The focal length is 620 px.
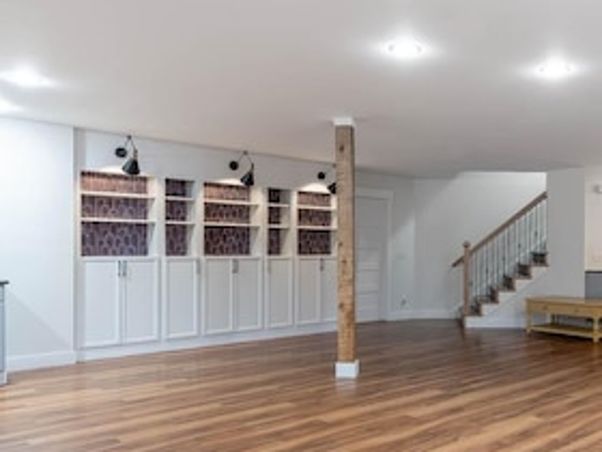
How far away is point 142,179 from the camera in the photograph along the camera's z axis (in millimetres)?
7682

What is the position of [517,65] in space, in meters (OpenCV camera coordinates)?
(1.44, -1.06, 3.93)

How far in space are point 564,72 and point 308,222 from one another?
5340 mm

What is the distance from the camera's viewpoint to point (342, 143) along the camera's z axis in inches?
232

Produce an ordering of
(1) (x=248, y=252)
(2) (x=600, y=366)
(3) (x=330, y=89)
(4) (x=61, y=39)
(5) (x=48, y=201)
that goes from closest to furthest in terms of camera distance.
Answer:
1. (4) (x=61, y=39)
2. (3) (x=330, y=89)
3. (2) (x=600, y=366)
4. (5) (x=48, y=201)
5. (1) (x=248, y=252)

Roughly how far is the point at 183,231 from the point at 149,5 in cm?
471

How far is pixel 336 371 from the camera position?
5.77 m

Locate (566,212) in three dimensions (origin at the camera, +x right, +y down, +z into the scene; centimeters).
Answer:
(394, -22, 857)

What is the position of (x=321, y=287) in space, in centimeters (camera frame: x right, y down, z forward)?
(36, 89, 893)

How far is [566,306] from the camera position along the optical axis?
25.2ft

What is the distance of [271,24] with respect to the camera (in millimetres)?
3531

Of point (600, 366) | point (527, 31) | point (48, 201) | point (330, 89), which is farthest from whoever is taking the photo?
point (48, 201)

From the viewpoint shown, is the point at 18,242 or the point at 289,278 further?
the point at 289,278

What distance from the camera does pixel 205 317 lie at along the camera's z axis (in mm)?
7881

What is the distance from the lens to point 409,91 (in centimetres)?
473

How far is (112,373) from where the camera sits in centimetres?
627

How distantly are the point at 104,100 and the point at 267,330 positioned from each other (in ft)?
12.6

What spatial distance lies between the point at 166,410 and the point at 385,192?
5909 mm

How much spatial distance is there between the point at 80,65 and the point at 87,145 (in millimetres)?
2774

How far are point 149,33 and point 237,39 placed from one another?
19.0 inches

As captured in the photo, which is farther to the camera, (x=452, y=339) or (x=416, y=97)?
(x=452, y=339)

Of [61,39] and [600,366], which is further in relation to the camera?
[600,366]

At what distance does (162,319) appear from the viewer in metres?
7.56
